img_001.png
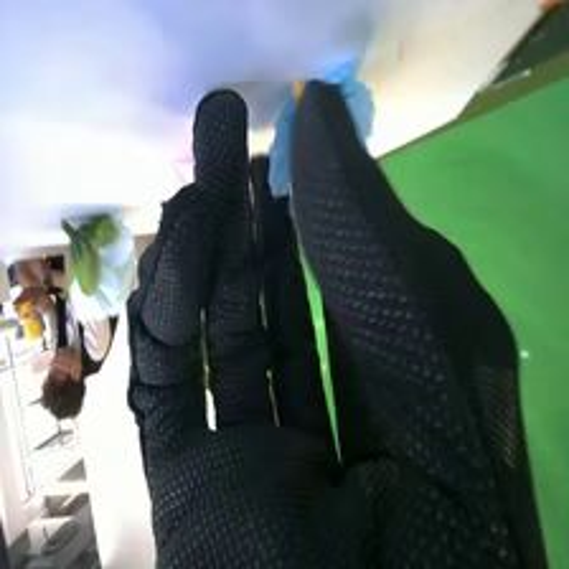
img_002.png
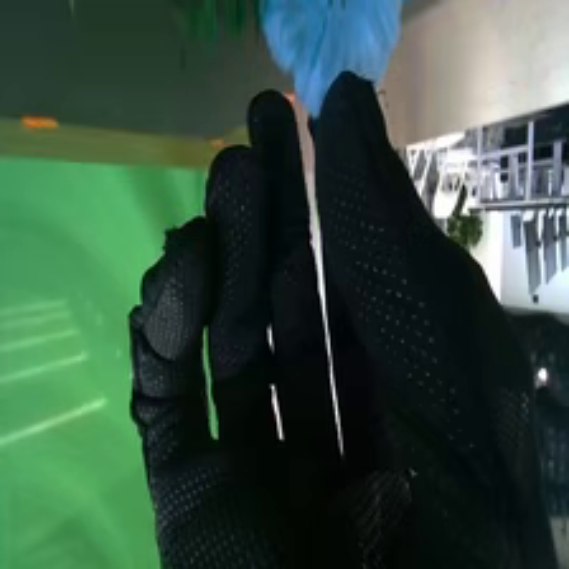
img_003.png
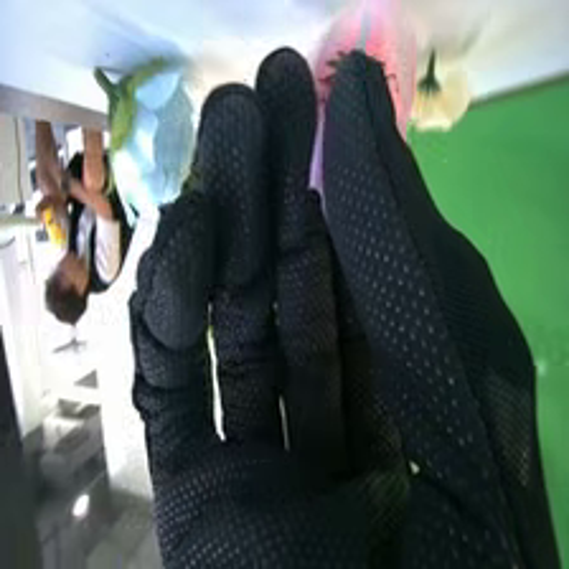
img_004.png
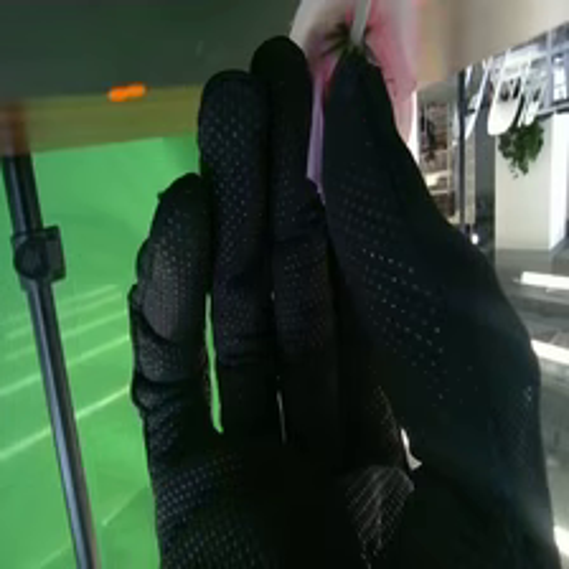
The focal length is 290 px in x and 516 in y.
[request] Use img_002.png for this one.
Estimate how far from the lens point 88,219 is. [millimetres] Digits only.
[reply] 1021
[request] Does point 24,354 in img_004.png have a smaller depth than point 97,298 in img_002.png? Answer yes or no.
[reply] Yes.
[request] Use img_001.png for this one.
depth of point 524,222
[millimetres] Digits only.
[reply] 1013
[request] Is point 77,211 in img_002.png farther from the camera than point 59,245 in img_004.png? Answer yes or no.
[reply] Yes.
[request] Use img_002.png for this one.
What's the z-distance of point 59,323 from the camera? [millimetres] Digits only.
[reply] 992
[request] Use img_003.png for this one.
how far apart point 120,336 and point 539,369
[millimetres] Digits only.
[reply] 3437
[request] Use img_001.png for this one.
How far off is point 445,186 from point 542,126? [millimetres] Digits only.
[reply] 301
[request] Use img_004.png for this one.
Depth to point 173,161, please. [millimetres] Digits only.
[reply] 1073
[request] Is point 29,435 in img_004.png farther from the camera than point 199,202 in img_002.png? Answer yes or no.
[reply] No.
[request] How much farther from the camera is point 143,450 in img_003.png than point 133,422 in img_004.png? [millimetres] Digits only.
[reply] 2112
